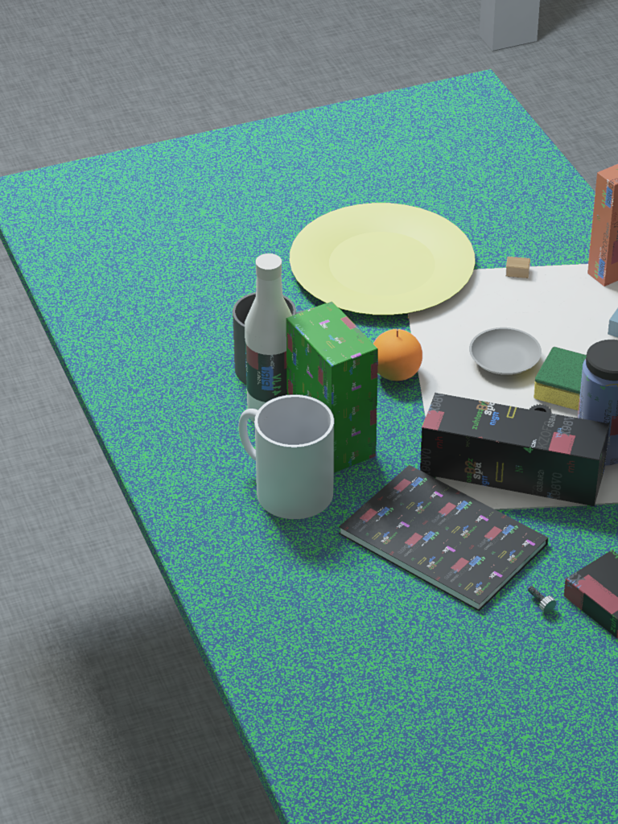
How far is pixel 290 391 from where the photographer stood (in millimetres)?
2649

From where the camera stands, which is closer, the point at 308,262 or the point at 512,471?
the point at 512,471

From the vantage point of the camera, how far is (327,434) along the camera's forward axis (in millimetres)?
2509

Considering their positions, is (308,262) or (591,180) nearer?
(308,262)

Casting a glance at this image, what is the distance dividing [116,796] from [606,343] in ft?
3.535

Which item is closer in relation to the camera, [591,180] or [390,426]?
[390,426]

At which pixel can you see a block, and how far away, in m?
(517, 267), 2.900 m

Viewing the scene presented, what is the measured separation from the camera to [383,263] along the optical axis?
2.929m

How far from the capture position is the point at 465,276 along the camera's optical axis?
9.484 ft

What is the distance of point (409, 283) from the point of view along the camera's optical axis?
114.01 inches

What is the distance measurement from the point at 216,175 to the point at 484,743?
3.568 ft

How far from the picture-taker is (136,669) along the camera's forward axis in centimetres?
336.3

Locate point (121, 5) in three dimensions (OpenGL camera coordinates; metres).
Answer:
(-0.414, 0.897, -4.853)

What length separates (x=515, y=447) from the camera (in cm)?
255.1

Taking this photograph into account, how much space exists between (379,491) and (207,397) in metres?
0.280

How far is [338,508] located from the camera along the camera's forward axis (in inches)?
101.62

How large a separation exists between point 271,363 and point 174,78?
6.944ft

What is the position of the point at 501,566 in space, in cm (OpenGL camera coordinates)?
(21.8, -17.4, -249.1)
